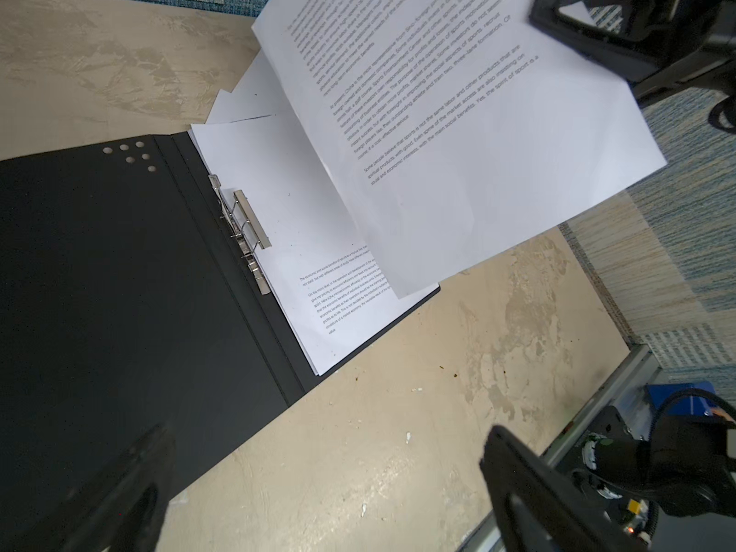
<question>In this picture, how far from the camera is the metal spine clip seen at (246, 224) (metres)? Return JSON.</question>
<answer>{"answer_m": 0.323}</answer>
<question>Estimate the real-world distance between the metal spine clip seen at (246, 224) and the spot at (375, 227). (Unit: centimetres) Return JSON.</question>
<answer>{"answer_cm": 14.9}</answer>
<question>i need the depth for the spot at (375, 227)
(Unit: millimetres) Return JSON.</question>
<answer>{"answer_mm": 269}</answer>
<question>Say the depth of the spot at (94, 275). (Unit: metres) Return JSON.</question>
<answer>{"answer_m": 0.245}</answer>
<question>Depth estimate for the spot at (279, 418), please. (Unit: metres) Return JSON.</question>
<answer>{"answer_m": 0.288}</answer>
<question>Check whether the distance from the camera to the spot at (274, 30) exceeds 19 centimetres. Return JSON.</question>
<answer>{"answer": true}</answer>
